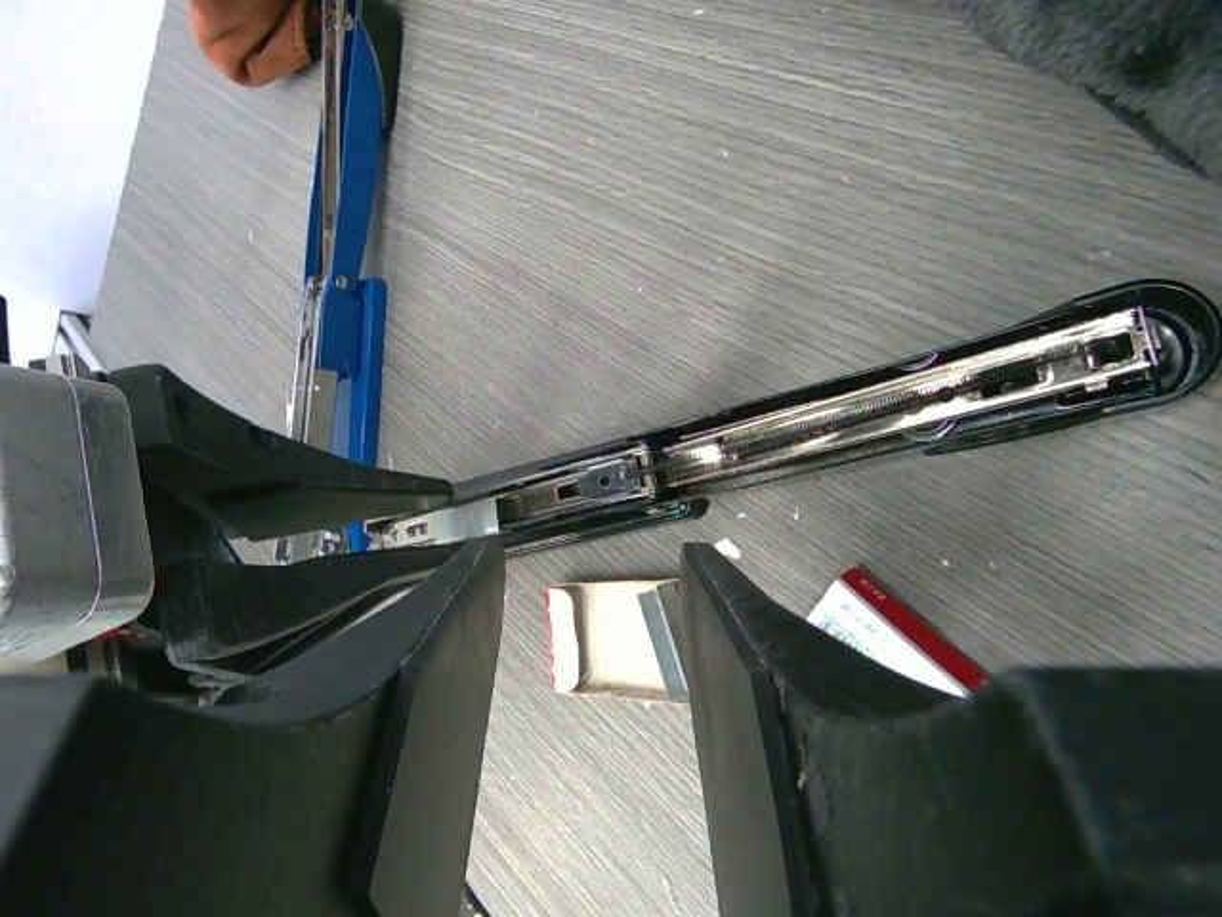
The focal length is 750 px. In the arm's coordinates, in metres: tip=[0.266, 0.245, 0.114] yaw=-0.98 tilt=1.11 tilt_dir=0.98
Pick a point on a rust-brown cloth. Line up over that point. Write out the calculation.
Rust-brown cloth: at (256, 39)
Spot straight below the gripper: (797, 553)
Error right in the image ≈ -0.272 m
Error up in the image ≈ 0.268 m
Image right, in the arm's axes = (cos(yaw), sin(yaw)) = (cos(-0.98), sin(-0.98)) = (0.557, -0.830)
Image up, in the arm's axes = (-sin(yaw), cos(yaw)) = (0.830, 0.557)
Move = error right × image right + error up × image up = -0.272 × (0.557, -0.830) + 0.268 × (0.830, 0.557) = (0.071, 0.375) m
Target = tip + move = (0.266, 0.245) + (0.071, 0.375) = (0.337, 0.620) m
Distance to move = √(0.071² + 0.375²) = 0.382 m
Lined up before the move (within 0.02 m)? 0.382 ≥ 0.02, so no
